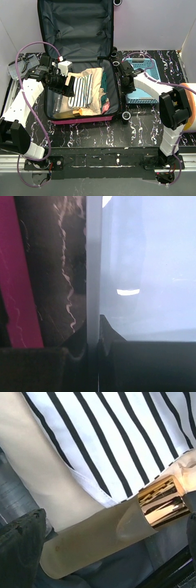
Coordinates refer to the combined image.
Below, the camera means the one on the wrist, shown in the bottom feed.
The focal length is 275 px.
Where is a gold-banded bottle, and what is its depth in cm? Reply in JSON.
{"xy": [109, 535], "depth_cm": 26.6}
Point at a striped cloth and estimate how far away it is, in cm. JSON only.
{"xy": [128, 411], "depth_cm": 23.3}
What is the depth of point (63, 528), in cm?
28.1
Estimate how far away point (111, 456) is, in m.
0.229
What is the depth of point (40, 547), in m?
0.143
